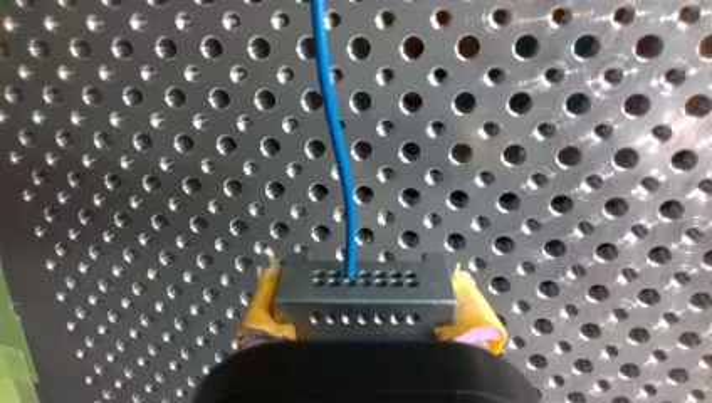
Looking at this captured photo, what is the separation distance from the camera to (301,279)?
0.397 ft

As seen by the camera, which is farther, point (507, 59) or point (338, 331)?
point (507, 59)

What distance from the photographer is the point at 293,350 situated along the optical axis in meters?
0.08

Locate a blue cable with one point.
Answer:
(340, 143)

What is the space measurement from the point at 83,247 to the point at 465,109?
0.20m

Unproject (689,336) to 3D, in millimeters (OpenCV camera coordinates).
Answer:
(144, 53, 221)

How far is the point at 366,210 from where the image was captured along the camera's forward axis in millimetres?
221

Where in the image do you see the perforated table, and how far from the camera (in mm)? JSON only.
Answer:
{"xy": [544, 168], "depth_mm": 198}

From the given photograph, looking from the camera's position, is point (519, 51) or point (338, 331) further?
point (519, 51)

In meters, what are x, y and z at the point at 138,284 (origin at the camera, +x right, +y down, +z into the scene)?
(-0.116, 0.037, 0.269)

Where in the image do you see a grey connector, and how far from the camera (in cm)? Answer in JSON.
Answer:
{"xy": [365, 282], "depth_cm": 12.0}

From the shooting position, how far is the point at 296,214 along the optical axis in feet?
0.76

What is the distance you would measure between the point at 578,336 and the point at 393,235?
95 millimetres

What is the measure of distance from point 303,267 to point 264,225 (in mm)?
114

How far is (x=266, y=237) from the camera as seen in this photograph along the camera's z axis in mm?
237

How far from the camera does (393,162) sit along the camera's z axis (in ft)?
0.69

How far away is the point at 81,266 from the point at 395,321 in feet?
0.72

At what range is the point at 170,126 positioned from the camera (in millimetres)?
222

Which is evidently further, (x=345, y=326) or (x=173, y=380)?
(x=173, y=380)

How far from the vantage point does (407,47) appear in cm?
19.5
